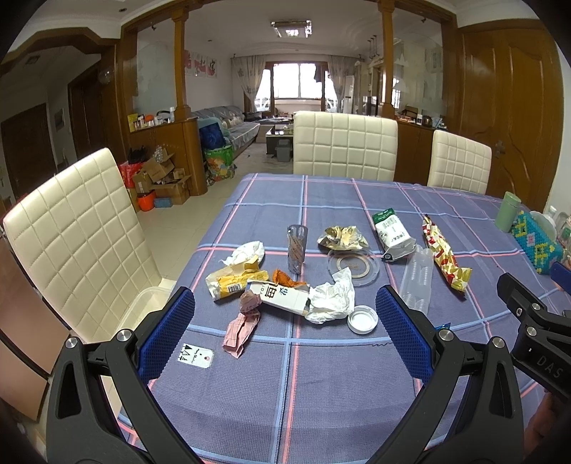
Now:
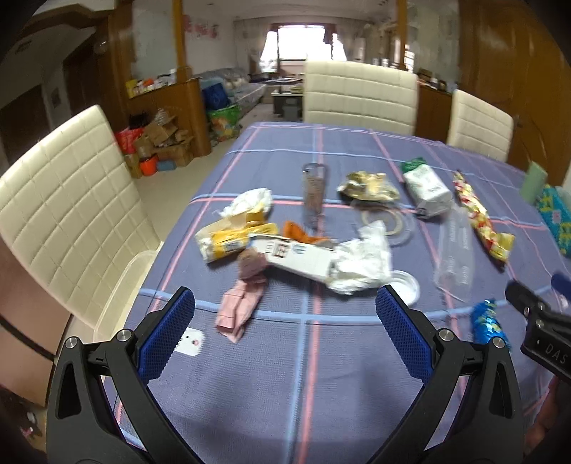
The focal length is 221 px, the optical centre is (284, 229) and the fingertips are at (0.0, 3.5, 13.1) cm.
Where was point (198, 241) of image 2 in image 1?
[208, 283]
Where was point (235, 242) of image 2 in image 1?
[236, 285]
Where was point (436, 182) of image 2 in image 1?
[401, 231]
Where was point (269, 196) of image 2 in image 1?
[262, 247]
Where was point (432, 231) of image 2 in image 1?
[397, 271]
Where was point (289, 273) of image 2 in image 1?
[277, 308]
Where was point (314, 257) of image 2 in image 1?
[295, 297]
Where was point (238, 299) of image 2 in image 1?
[239, 327]
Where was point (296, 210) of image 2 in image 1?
[283, 259]
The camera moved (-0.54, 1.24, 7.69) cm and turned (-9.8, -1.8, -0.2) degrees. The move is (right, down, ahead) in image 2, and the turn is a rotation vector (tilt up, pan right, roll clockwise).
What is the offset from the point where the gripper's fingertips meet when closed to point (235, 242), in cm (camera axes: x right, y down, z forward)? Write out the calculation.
In image 1: (236, 285)
Lens distortion: small
With the camera's turn undone = (236, 285) rotated by (9.8, 1.8, 0.2) degrees = (244, 246)
Shift in x = 244 - 235 = 9 px, too small to triangulate
Depth by eye ≈ 22.3 cm
Right of the camera ≈ -5.1 cm
Down from the camera ≈ 1.3 cm
From the fingertips = (right, down, depth) - fingertips = (-5.1, 1.3, 22.3) - (0.0, 3.5, 13.1) = (-5.1, -2.2, 9.2) cm
Would the fingertips close on that exact spot? no
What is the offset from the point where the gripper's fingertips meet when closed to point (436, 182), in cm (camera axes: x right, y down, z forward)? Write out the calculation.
In image 1: (401, 231)
Lens distortion: too large to triangulate
Depth by eye ≈ 25.4 cm
Right of the camera ≈ 21.6 cm
Down from the camera ≈ -6.7 cm
From the fingertips = (right, down, depth) - fingertips = (21.6, -6.7, 25.4) - (0.0, 3.5, 13.1) = (21.6, -10.2, 12.3) cm
Would the fingertips close on that exact spot? no
